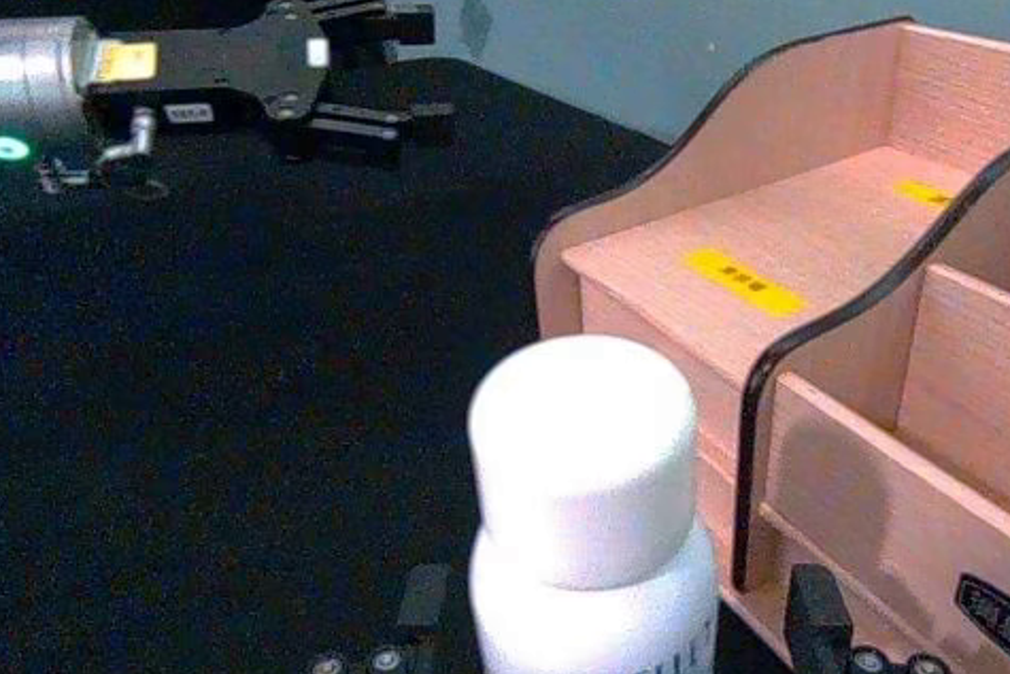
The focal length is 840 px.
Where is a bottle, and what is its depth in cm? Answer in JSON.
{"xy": [592, 579], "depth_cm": 12.8}
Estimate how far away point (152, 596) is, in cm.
28.6
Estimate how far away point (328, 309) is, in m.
0.446
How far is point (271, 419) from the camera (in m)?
0.366
